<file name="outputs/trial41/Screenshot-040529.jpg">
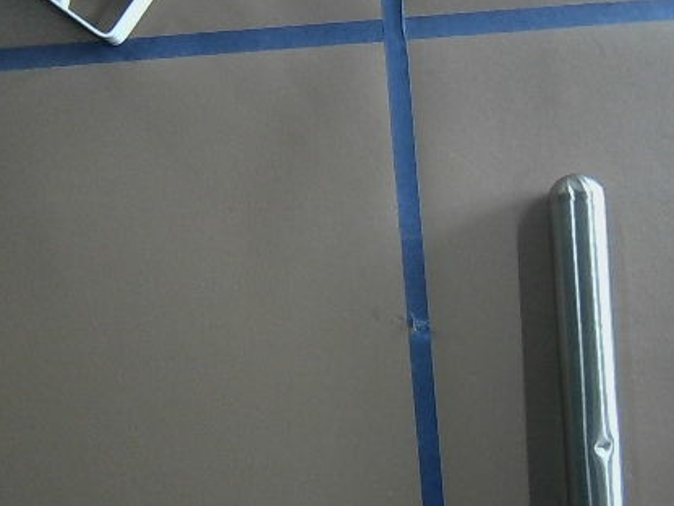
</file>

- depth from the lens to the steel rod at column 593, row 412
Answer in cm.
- Somewhere near 32.4 cm.
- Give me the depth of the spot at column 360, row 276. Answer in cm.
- Depth: 34.2 cm.
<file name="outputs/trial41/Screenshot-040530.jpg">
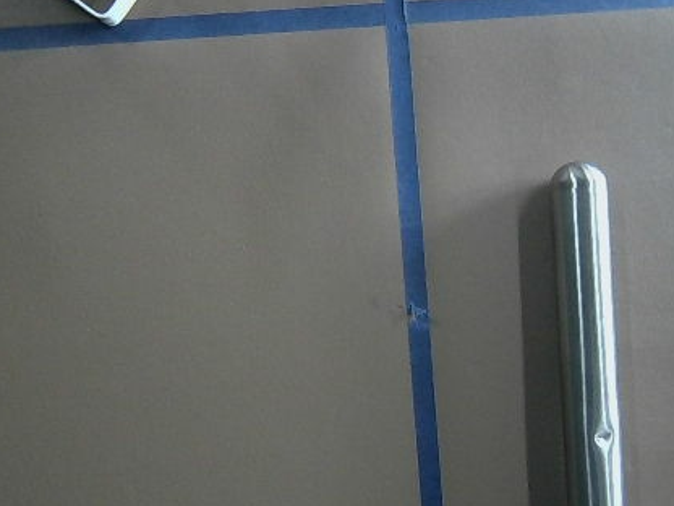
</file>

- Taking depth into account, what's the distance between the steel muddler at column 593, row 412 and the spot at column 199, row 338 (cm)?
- 17.6 cm
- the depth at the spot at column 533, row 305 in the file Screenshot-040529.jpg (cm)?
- The camera is 34.2 cm from the spot at column 533, row 305 in the file Screenshot-040529.jpg.
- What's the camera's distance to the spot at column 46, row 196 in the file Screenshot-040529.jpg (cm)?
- About 34.3 cm from the camera.
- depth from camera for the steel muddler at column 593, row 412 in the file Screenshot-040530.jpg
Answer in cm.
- 32.1 cm.
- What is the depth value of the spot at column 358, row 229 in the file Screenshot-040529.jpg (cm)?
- Close to 34.2 cm.
